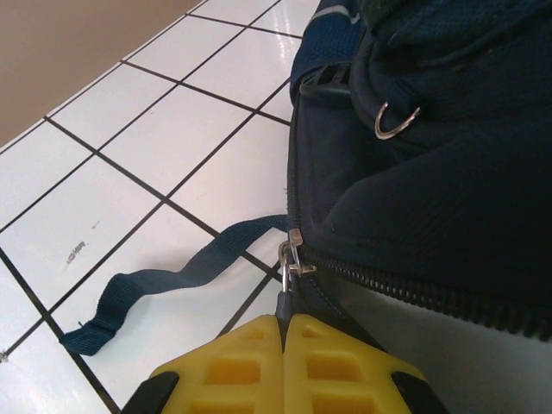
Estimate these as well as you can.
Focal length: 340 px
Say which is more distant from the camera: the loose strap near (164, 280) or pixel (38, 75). pixel (38, 75)
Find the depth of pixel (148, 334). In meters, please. 0.183 meters
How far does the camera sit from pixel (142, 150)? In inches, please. 10.8 inches
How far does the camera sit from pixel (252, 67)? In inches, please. 12.1 inches
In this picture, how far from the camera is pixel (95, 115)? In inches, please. 12.6 inches
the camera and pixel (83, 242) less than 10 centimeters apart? no
